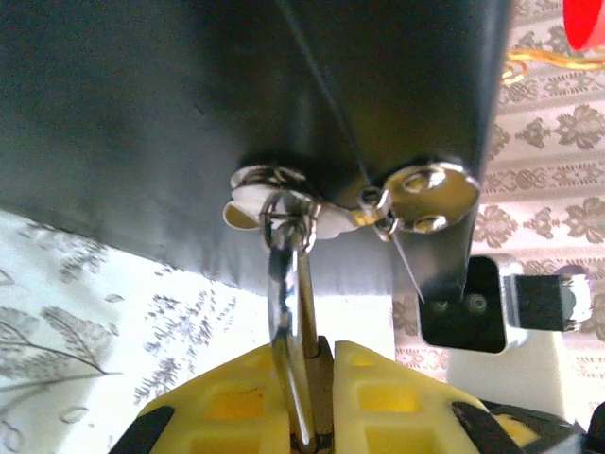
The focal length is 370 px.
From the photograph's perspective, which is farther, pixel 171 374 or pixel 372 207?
pixel 171 374

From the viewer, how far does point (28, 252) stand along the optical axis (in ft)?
0.253

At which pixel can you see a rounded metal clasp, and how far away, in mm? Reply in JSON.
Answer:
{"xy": [269, 189], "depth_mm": 63}

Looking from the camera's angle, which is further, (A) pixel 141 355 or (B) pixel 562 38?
(B) pixel 562 38

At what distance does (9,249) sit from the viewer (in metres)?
0.074

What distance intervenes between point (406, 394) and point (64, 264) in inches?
3.13

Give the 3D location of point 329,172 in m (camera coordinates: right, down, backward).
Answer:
(0.004, -0.009, -0.063)

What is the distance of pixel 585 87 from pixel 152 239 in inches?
27.02

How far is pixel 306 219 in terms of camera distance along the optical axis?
0.222ft

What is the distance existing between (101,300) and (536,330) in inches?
6.35

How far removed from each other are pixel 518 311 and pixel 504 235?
0.484 m

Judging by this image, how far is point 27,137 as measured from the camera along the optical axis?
54 millimetres

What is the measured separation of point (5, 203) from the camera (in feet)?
0.238

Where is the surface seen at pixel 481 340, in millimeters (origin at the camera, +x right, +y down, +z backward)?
(76, 49, -158)

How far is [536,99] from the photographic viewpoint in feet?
1.885

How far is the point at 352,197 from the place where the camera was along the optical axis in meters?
0.070

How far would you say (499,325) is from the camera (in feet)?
0.500

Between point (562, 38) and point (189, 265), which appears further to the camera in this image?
point (562, 38)
